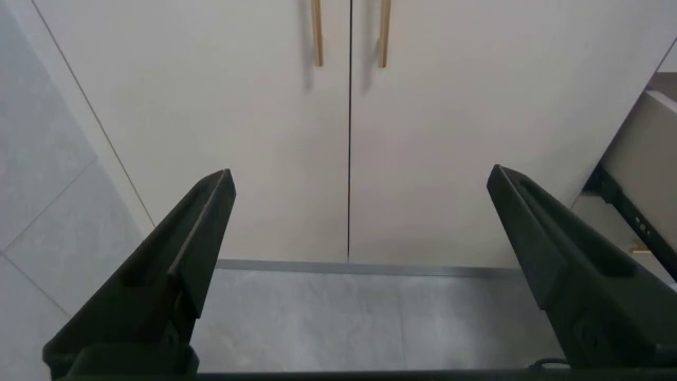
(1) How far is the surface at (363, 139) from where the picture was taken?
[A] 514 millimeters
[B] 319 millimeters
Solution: A
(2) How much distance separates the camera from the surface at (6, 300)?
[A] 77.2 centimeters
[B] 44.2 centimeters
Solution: B
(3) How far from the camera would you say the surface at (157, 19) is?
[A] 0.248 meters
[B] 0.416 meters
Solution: B
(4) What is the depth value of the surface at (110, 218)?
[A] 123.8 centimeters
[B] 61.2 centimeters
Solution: B
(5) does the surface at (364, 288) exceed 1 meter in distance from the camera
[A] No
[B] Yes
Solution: A
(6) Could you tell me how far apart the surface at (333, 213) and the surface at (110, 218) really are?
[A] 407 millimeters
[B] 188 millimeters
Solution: A
